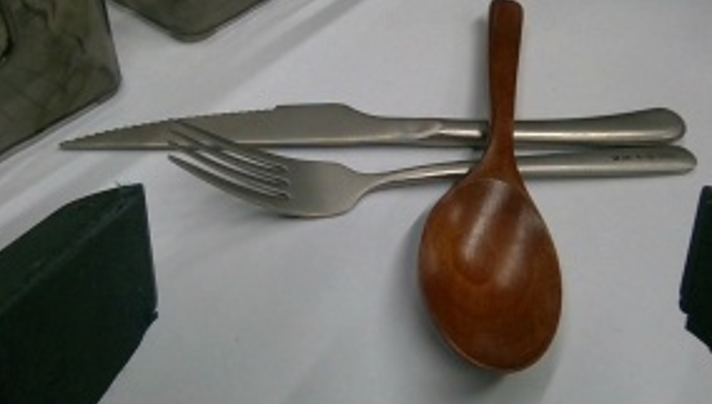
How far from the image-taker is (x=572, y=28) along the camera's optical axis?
0.26 metres

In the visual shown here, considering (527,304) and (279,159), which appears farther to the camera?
(279,159)

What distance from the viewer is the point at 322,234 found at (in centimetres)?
17.1

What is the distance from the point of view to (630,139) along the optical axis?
210 millimetres

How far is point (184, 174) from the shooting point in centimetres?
18.1

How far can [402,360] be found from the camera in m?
0.15

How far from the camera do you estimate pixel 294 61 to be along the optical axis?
22.3 cm

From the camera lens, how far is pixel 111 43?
7.41 inches

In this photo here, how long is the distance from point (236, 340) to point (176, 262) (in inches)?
1.21

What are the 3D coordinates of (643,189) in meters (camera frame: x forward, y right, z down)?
(0.198, 0.106, -0.005)

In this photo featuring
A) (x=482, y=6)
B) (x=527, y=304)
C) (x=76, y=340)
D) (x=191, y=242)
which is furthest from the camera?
(x=482, y=6)

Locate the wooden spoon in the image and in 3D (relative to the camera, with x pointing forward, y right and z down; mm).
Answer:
(490, 269), at (146, 36, 18)

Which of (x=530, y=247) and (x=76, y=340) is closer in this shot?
(x=76, y=340)

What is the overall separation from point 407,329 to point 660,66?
0.19 meters

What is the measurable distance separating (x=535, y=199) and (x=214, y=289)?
0.364 ft

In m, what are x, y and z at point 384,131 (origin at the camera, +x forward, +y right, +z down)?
(0.199, 0.011, -0.026)

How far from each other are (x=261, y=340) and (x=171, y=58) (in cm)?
12.6

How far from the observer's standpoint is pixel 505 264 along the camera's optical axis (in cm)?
14.7
